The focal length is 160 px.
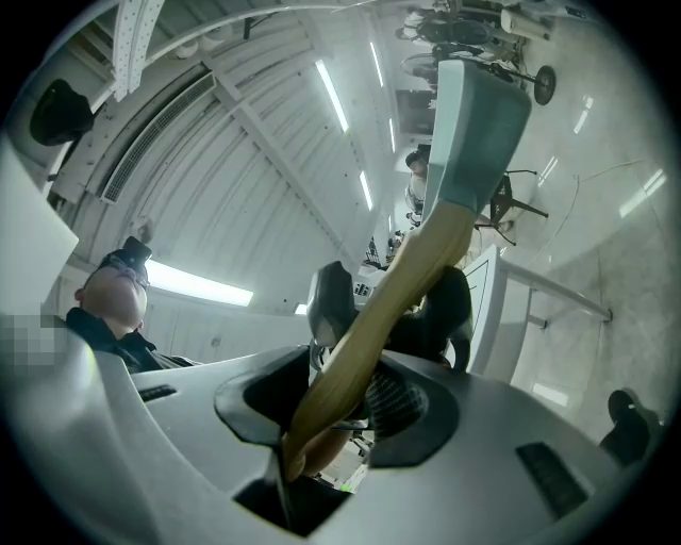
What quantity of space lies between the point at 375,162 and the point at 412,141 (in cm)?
196.0

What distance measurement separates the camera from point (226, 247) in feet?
5.381

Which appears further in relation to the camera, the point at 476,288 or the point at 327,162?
the point at 327,162

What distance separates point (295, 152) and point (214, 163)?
1226mm

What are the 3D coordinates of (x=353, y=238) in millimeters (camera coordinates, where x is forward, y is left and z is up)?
(4619, -358, 919)

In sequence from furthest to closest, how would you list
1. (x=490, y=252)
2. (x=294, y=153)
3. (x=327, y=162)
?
(x=327, y=162) → (x=294, y=153) → (x=490, y=252)

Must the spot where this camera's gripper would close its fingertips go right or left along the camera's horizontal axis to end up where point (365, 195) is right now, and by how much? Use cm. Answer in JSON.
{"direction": "right", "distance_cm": 61.3}

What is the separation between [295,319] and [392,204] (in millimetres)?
4556

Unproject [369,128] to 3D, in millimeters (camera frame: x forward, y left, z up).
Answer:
(3388, -744, 3749)

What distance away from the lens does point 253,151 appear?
4.994 feet

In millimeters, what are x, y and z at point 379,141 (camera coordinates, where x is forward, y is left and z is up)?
(4014, -1140, 3905)

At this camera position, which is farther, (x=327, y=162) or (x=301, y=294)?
(x=301, y=294)

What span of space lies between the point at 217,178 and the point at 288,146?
114.4cm

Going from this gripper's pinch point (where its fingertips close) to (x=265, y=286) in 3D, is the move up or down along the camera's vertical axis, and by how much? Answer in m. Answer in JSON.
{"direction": "down", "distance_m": 0.204}

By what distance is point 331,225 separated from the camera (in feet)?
10.497

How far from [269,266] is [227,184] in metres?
1.287

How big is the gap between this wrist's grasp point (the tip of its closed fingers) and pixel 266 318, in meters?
2.480

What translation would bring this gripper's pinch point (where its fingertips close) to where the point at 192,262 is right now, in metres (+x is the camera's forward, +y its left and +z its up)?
(1.207, 1.543, 0.137)

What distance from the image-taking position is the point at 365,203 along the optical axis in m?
4.608

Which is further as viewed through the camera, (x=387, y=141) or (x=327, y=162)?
(x=387, y=141)

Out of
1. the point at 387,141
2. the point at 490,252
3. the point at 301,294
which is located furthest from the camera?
the point at 387,141

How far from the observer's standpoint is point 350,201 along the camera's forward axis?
3.929 metres

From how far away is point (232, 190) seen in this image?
1489mm

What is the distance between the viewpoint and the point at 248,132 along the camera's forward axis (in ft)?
4.422

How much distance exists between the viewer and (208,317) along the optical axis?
1595 mm

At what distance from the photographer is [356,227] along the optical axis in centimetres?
461.5

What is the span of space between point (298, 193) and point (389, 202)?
3609 mm
